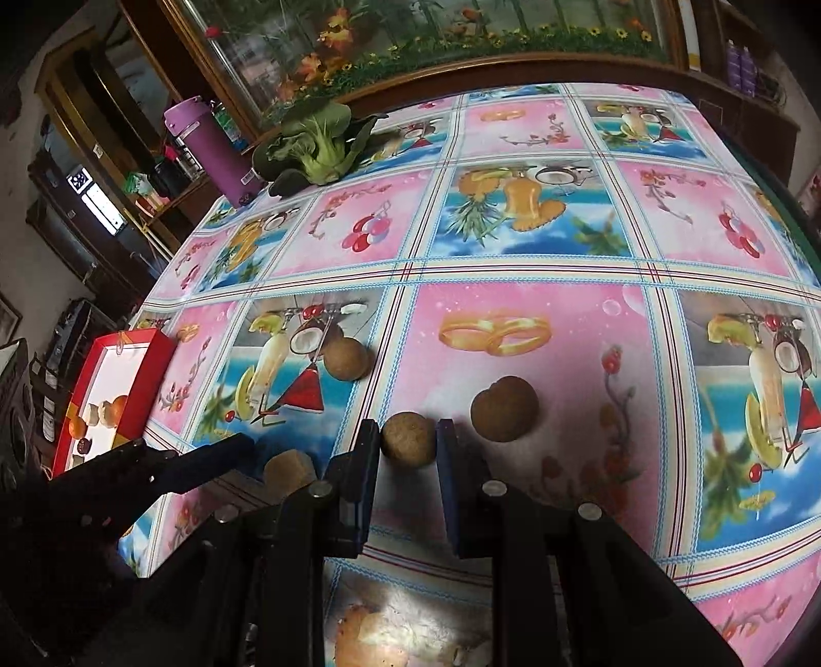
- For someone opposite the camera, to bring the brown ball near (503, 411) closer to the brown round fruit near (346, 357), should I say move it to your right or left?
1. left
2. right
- 2
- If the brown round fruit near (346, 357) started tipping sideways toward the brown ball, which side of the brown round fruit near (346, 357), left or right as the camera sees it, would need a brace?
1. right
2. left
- 1
